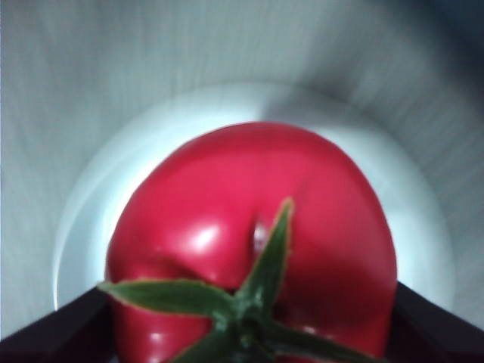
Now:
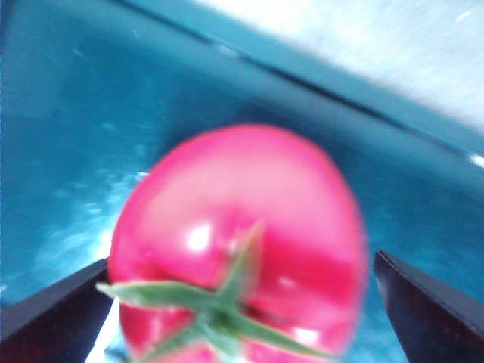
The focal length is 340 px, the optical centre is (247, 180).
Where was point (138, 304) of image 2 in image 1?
moved
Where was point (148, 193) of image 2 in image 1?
moved
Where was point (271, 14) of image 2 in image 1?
out of view
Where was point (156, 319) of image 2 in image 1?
moved
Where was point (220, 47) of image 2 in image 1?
out of view
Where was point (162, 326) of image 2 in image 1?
moved
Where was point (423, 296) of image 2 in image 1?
on the gripper
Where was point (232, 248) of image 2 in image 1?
moved
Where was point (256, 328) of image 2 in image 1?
moved
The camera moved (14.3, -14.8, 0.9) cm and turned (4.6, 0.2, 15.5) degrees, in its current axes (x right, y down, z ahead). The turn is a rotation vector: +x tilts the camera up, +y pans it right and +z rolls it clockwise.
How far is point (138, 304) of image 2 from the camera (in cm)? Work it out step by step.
Same point in image 1: it moved, so can't triangulate
Estimated depth ≈ 8.1 cm
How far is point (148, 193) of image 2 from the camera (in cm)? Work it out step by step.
Same point in image 1: it moved, so can't triangulate
Estimated depth ≈ 8.8 cm
